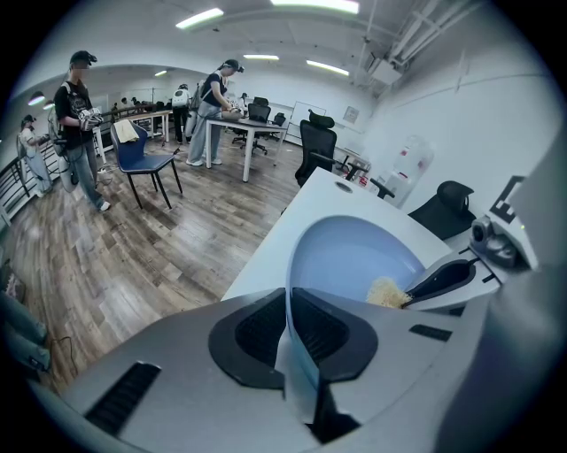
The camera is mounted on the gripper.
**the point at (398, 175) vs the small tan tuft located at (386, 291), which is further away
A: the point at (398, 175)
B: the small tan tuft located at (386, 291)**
A

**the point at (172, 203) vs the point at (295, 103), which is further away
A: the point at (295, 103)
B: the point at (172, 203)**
A

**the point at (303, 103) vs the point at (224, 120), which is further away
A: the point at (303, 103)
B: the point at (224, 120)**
A

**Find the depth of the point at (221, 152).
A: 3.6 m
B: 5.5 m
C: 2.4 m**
C

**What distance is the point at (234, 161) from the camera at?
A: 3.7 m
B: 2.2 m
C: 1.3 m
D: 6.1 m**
B

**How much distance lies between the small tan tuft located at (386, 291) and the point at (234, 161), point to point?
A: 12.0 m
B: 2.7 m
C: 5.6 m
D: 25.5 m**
B

